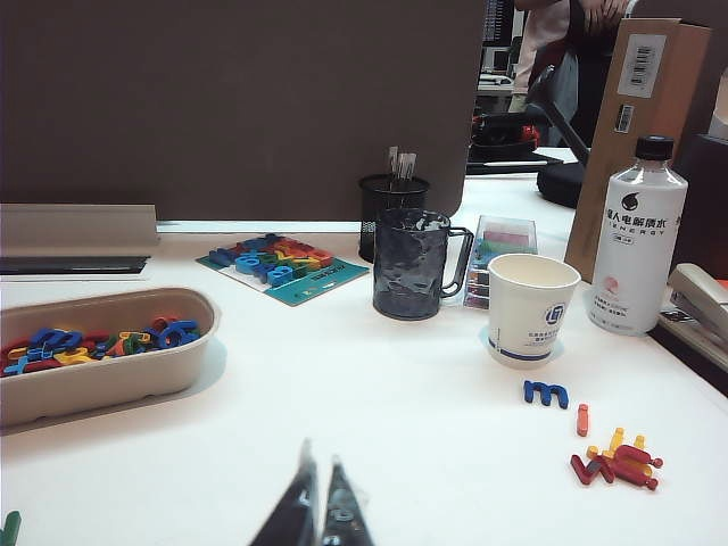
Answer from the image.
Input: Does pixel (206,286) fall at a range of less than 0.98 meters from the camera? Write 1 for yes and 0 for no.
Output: 1
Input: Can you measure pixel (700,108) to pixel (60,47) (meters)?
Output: 0.723 meters
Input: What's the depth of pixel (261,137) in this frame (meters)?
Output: 0.676 meters
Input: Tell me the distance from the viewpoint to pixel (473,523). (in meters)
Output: 0.307 meters
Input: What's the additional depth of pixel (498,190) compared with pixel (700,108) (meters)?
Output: 0.452 meters
